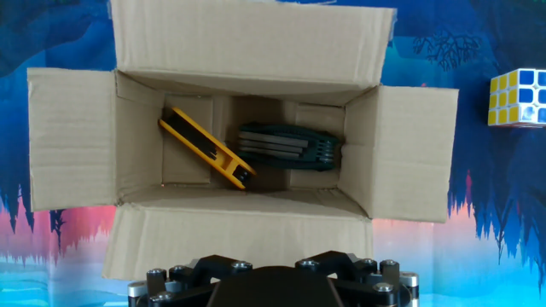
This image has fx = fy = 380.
Q: Range to the box @ <519, 97>? No need to be exact.
A: around 39 cm
Q: The surface at <187, 18> or the surface at <300, 199>, farther from camera?
A: the surface at <300, 199>
Q: Now find how far the box @ <519, 97> is from the surface at <412, 49>. No need to be exact.
A: around 12 cm
Q: Depth estimate for the surface at <380, 31>, please. No need to be exact.
A: around 28 cm
Q: Determine whether the surface at <461, 265> or the surface at <380, 74> is closer to the camera.
A: the surface at <380, 74>
Q: Of the two, the surface at <347, 37> and the surface at <412, 49>, which is closest to the camera?
A: the surface at <347, 37>
Q: Find the distance between the surface at <461, 265> and the surface at <347, 37>. No need to be exact.
A: around 32 cm
